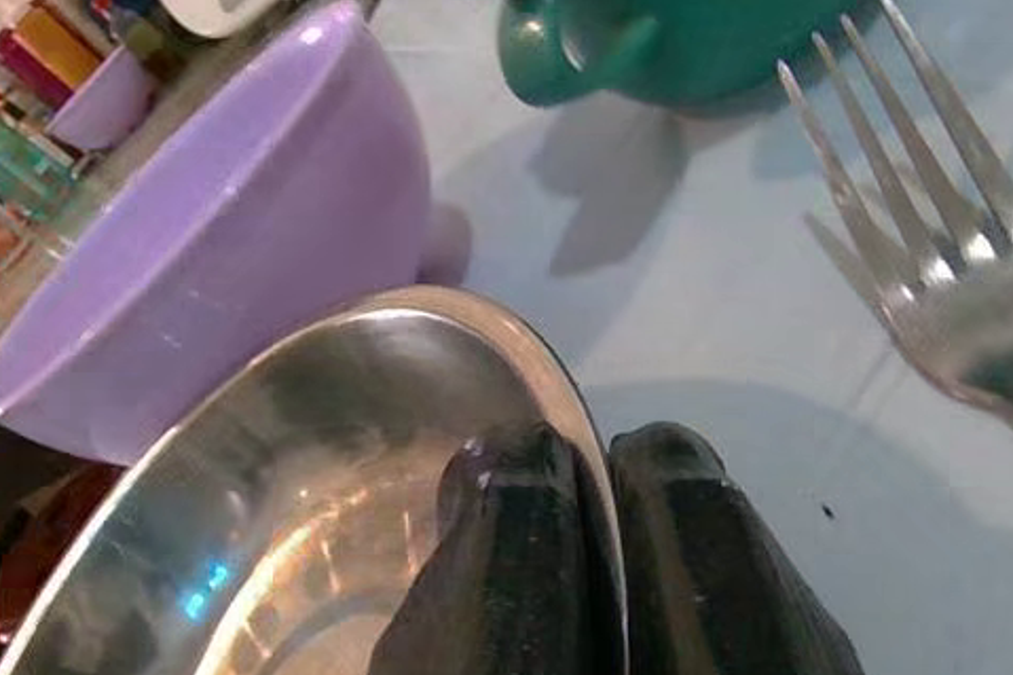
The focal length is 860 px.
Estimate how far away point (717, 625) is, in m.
0.066
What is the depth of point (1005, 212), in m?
0.115
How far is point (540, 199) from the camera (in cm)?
21.1
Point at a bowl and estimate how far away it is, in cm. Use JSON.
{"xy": [282, 208], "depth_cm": 16.3}
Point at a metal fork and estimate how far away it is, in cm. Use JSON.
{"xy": [978, 299], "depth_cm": 11.2}
